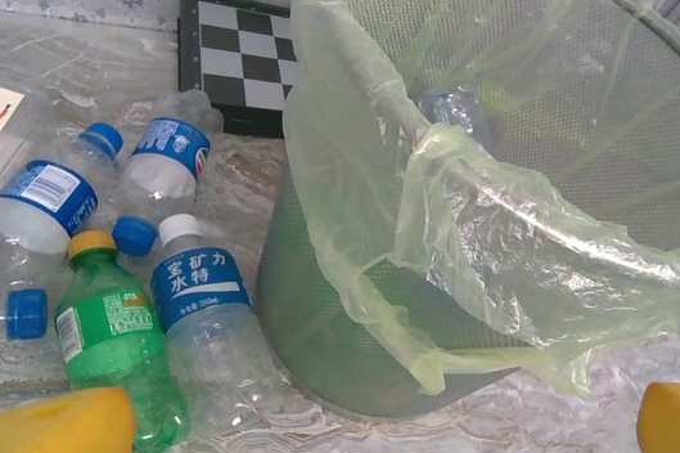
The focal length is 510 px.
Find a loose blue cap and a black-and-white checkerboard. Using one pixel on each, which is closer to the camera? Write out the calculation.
Loose blue cap: at (23, 314), depth: about 31.5 cm
Black-and-white checkerboard: at (235, 57), depth: about 52.5 cm
Comparison: 31.5 < 52.5
Closer: loose blue cap
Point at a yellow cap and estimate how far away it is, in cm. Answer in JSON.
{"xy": [90, 243], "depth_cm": 35.1}
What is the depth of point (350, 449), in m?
0.379
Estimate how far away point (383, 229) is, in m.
0.172
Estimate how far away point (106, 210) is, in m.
0.393
